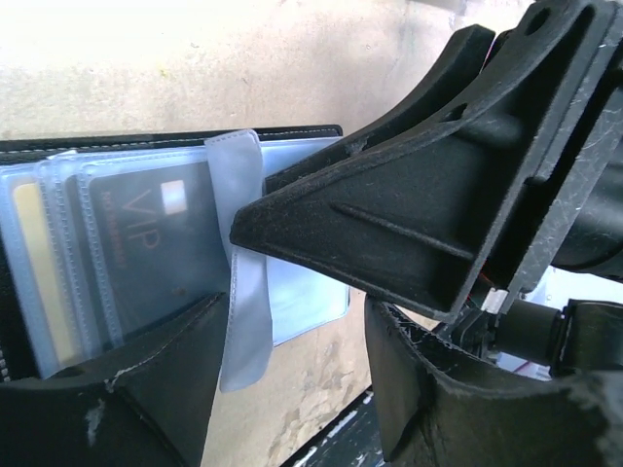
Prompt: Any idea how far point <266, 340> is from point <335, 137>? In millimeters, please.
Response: 103 millimeters.

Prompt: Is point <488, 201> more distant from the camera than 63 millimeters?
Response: Yep.

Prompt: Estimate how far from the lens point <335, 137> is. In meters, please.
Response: 0.189 meters.

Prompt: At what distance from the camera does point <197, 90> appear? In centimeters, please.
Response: 14.3 centimeters.

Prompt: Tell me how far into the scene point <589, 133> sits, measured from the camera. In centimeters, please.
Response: 10.7 centimeters.

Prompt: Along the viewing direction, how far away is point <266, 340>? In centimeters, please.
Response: 16.8 centimeters.

